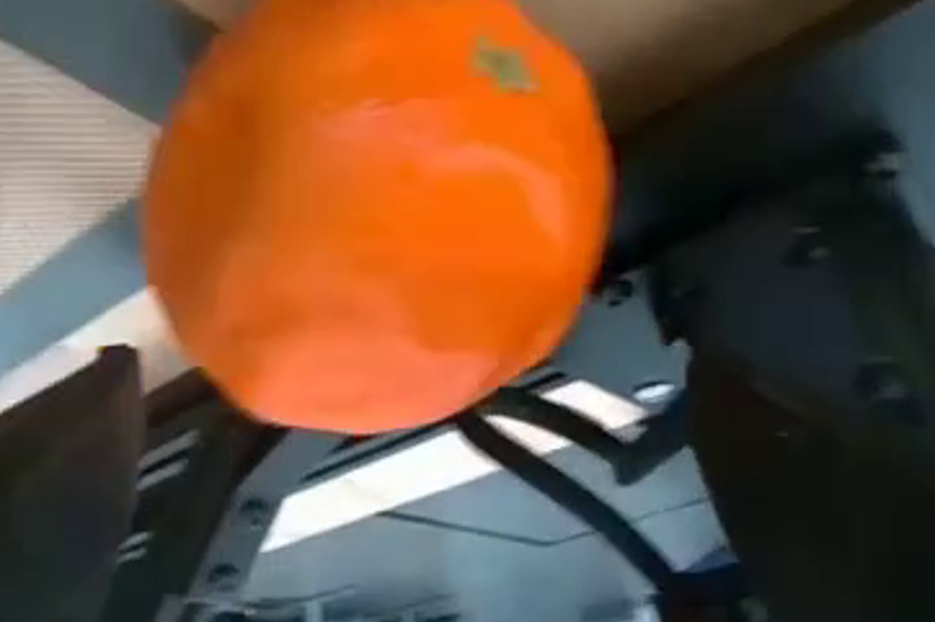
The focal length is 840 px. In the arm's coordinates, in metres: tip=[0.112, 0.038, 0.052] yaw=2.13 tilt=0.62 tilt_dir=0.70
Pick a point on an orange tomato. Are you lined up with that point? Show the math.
Orange tomato: pixel (380, 192)
Where the gripper would land if lowered vertically: (430, 376)
Offset right in the picture ≈ -0.007 m
Offset up in the picture ≈ 0.023 m
Picture right, in the arm's axes = (cos(yaw), sin(yaw)) = (cos(2.13), sin(2.13)) = (-0.531, 0.848)
Picture up, in the arm's axes = (-sin(yaw), cos(yaw)) = (-0.848, -0.531)
Move = offset right × picture right + offset up × picture up = -0.007 × (-0.531, 0.848) + 0.023 × (-0.848, -0.531) = (-0.016, -0.018) m
New position = tip + move = (0.112, 0.038) + (-0.016, -0.018) = (0.096, 0.020) m
Length of the move = √((-0.016)² + (-0.018)²) = 0.024 m
Lined up (within 0.02 m)? 0.024 ≥ 0.02, so no
